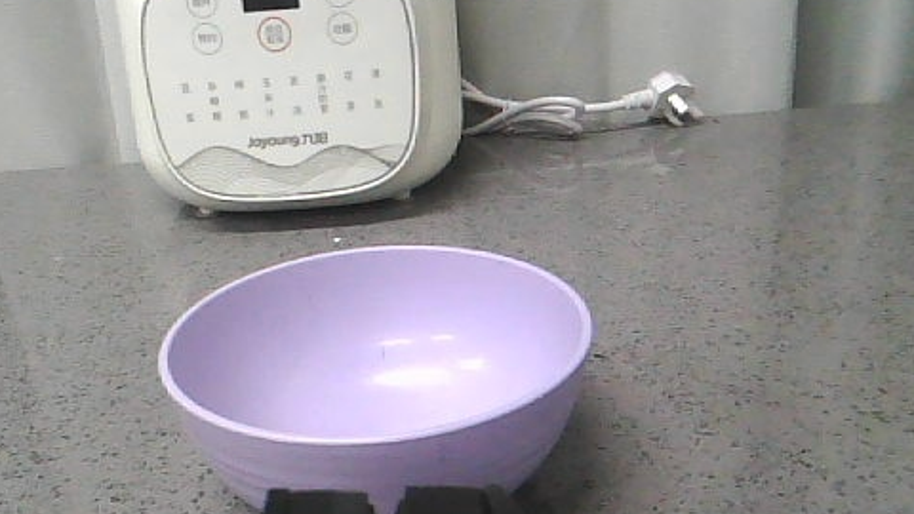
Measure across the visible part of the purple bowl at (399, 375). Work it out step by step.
Actual size ≈ 12.1 cm
Opposite edges: (194, 439), (589, 317)
Size in the image = √((589 - 194)² + (439 - 317)²) = 413 px
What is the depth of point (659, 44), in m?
0.693
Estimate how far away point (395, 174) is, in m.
0.533
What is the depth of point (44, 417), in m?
0.380
